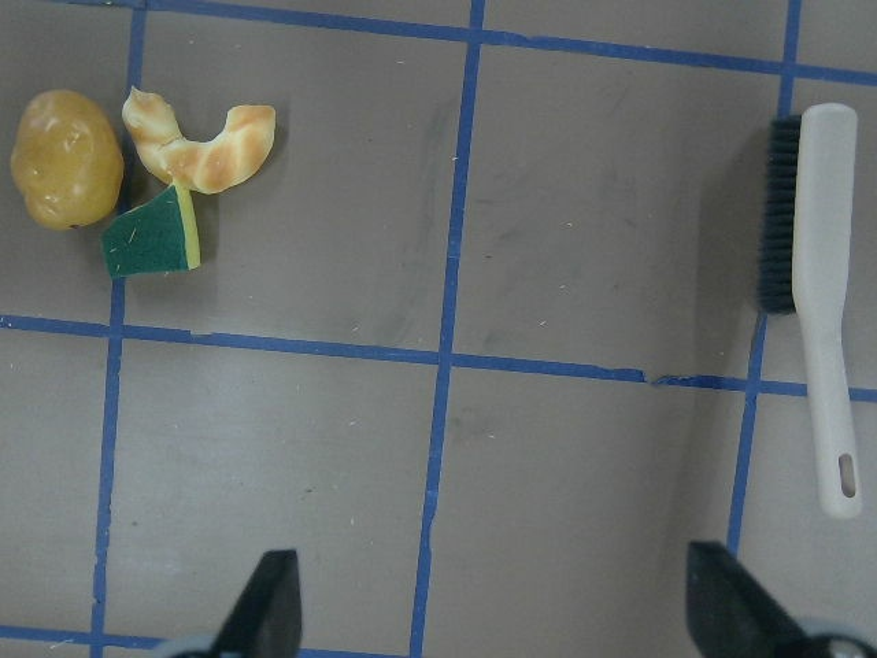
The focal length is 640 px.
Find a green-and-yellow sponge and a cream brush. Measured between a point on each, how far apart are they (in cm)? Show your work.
Green-and-yellow sponge: pixel (154, 236), depth ≈ 43.6 cm
Cream brush: pixel (824, 274), depth ≈ 43.4 cm
Offset in the image plane ≈ 46.0 cm
Depth offset = 43.6 - 43.4 = 0.2 cm
Total distance = √(offset in the image plane² + depth offset²) = √(46.0² + 0.2²) = 46.0 cm
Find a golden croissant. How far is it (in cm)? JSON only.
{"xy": [208, 169], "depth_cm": 43.9}
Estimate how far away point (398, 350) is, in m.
0.475
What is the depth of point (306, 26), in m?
0.458
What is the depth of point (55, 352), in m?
0.469
